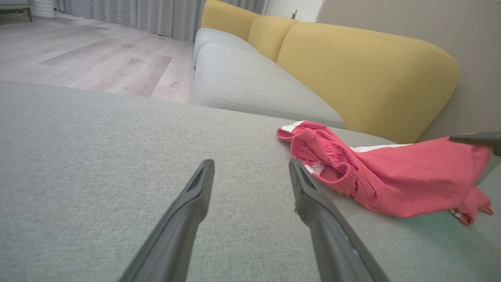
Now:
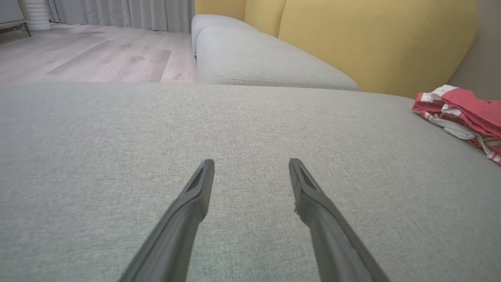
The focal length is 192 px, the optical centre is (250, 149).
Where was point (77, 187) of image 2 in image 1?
[41, 211]
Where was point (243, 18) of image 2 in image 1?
[246, 38]
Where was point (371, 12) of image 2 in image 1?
[362, 55]
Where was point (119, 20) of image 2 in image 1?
[125, 19]
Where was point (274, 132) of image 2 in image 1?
[249, 170]
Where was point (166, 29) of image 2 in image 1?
[171, 35]
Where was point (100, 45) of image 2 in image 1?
[101, 41]
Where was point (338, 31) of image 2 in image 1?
[331, 67]
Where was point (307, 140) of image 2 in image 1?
[279, 181]
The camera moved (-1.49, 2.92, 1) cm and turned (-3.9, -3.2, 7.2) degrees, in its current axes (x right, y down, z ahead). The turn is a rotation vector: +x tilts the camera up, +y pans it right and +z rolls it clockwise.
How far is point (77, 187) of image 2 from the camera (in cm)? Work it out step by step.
Same point in image 1: (41, 211)
Lens distortion: too large to triangulate
Depth by eye ≈ 14.5 cm
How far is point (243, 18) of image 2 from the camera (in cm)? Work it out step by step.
Same point in image 1: (246, 38)
Lens distortion: small
Corrected for the turn = (246, 38) rotated by (3.9, 3.2, -7.2) degrees = (241, 21)
Disparity in y = 21 - 18 = 3 px, too small to triangulate
Depth by eye ≈ 241.1 cm
